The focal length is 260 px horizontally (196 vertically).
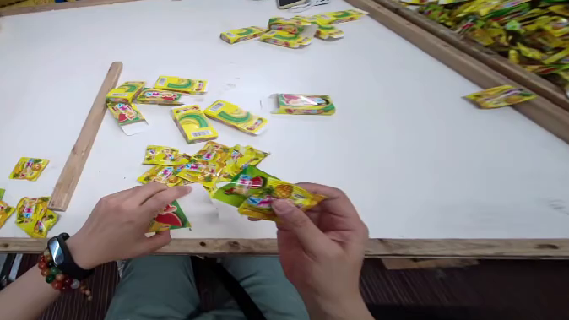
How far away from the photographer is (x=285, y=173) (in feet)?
1.675

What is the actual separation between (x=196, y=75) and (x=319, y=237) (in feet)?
1.732

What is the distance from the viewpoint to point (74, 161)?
366 millimetres

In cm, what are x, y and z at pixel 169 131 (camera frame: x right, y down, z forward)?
(-19.1, -6.5, 48.3)

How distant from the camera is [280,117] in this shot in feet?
1.891

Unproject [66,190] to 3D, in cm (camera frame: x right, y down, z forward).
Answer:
(-31.0, 7.7, 33.7)

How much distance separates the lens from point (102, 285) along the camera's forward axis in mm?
374

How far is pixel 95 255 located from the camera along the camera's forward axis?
0.240 metres

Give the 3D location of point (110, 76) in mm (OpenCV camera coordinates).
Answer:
(-362, -259, 521)

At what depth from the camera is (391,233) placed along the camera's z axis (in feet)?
1.664

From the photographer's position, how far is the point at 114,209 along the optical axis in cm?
25.6

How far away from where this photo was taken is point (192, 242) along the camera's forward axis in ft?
1.193

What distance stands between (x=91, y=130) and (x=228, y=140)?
261mm

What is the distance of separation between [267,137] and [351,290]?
0.326 m

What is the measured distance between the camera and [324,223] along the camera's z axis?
0.295 metres
